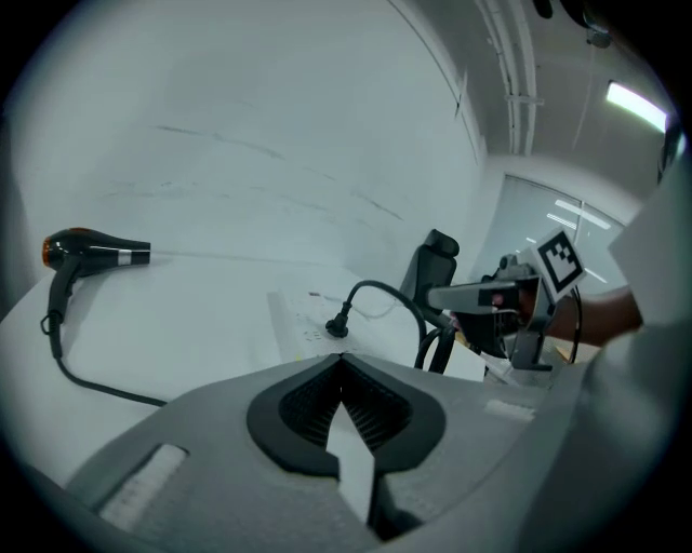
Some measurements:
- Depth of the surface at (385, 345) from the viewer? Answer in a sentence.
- Its depth is about 293 millimetres.
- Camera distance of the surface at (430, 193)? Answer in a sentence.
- Its depth is about 932 millimetres.
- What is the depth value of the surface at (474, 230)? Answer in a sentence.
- The surface at (474, 230) sits about 1765 millimetres away.
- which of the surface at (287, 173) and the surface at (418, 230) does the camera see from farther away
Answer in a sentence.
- The surface at (418, 230) is the farther one.
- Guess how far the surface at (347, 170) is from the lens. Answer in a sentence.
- Its depth is about 517 millimetres.
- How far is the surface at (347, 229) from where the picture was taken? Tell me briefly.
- Looks like 635 millimetres.
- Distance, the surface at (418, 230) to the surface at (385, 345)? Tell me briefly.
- Approximately 937 millimetres.
